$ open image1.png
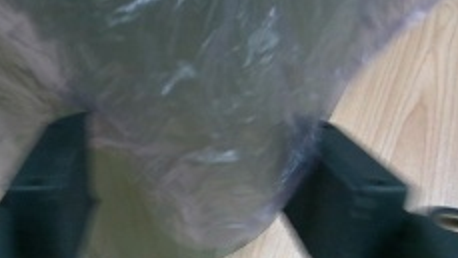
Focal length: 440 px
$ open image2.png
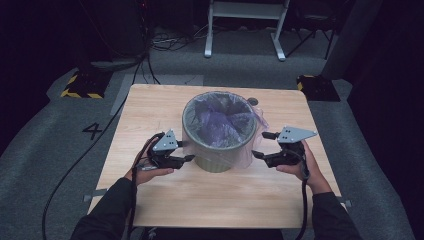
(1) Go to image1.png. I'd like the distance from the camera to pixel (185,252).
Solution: Roughly 18.2 centimeters
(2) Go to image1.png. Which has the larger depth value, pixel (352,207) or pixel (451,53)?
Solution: Pixel (451,53)
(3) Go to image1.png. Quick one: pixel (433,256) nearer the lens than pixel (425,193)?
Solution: Yes
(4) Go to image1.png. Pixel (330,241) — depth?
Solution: Roughly 8.8 centimeters
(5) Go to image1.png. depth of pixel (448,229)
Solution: Roughly 7.6 centimeters
